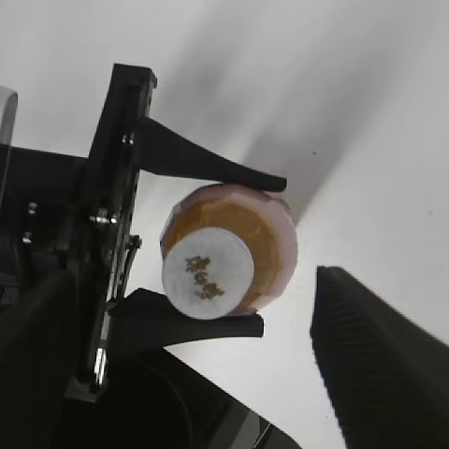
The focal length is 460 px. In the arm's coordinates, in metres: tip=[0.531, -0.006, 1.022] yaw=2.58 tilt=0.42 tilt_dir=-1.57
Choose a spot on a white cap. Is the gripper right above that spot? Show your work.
White cap: at (210, 266)
Where the gripper would land: (215, 277)
Offset right in the image ≈ -0.001 m
Offset up in the image ≈ 0.004 m
Image right, in the arm's axes = (cos(yaw), sin(yaw)) = (cos(2.58), sin(2.58)) = (-0.846, 0.533)
Image up, in the arm's axes = (-sin(yaw), cos(yaw)) = (-0.533, -0.846)
Move = offset right × image right + offset up × image up = -0.001 × (-0.846, 0.533) + 0.004 × (-0.533, -0.846) = (-0.001, -0.004) m
Target = tip + move = (0.531, -0.006) + (-0.001, -0.004) = (0.530, -0.010) m
Length of the move = √((-0.001)² + (-0.004)²) = 0.004 m
Lined up (within 0.02 m)? 0.004 < 0.02, so yes
